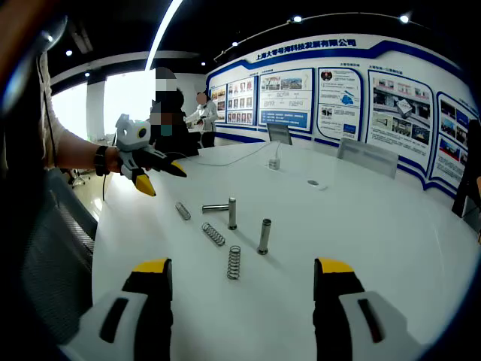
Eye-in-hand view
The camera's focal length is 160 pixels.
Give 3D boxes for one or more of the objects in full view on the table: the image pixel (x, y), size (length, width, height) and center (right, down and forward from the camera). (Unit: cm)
1. metal pin: [262, 249], [1.3, 0.8, 5.6], [3.3, 8.1, 20.6] cm

